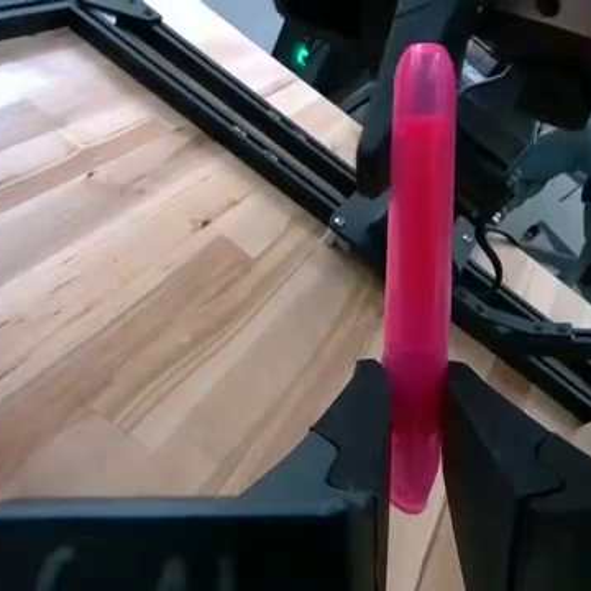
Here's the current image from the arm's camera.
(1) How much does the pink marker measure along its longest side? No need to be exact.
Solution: 3 inches
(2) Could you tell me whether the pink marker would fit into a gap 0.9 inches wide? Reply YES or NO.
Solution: YES
